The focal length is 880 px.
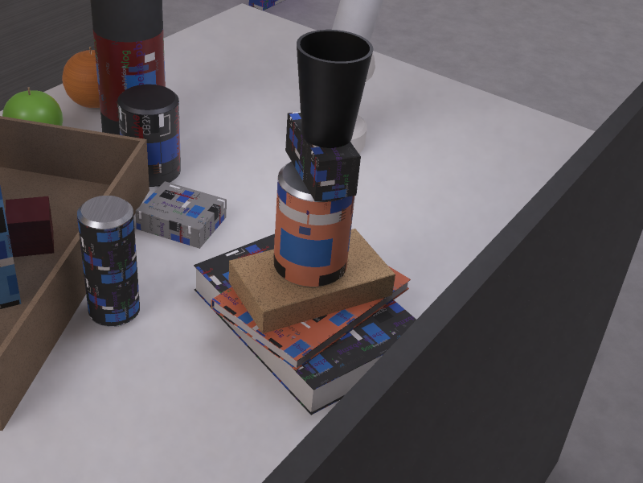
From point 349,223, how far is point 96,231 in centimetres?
24.0

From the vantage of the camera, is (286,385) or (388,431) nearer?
(388,431)

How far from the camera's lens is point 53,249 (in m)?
0.99

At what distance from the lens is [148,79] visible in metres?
1.13

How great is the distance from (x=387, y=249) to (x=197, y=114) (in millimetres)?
390

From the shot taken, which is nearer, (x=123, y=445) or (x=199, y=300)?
(x=123, y=445)

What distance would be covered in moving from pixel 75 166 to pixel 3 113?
0.13 m

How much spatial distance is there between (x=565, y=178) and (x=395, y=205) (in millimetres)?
332

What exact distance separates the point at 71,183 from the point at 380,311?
44.9 cm

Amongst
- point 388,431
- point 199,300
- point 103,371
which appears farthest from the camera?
point 199,300

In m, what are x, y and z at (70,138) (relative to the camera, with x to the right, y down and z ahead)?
(-0.307, -0.126, 1.078)

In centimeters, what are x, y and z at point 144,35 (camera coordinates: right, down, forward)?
(-22.0, -25.5, 109.6)

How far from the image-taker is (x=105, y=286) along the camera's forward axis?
0.87 metres

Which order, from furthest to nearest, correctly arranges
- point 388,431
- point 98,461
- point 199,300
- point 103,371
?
point 199,300
point 103,371
point 98,461
point 388,431

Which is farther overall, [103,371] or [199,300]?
[199,300]

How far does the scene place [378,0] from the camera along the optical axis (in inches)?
42.36

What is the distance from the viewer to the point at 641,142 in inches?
40.77

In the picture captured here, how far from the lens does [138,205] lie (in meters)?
1.08

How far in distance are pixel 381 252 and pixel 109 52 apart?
423 millimetres

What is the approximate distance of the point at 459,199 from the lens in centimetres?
114.8

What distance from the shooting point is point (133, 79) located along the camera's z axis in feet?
3.69

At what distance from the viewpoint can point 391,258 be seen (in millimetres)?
1039

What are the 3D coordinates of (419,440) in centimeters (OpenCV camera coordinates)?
(8.0, 16.3, 72.1)
